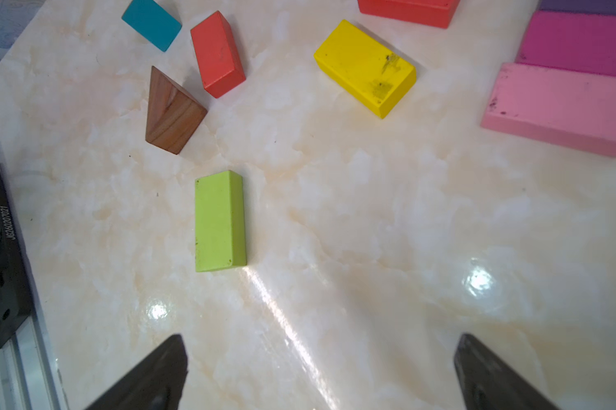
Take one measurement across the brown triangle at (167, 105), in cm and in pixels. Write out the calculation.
Real size: about 4.3 cm
Endpoints: (145, 138), (181, 86)
Size in pixels = sqrt((181 - 145)^2 + (138 - 86)^2) = 63 px
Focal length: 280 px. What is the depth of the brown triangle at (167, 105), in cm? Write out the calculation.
Distance from the camera = focal length * real size / size in pixels = 280 * 4.3 / 63 = 19.1 cm
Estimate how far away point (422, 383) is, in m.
0.137
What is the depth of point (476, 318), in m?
0.135
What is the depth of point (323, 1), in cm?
20.7
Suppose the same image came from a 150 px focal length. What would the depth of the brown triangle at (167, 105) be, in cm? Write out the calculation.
Distance from the camera = focal length * real size / size in pixels = 150 * 4.3 / 63 = 10.2 cm
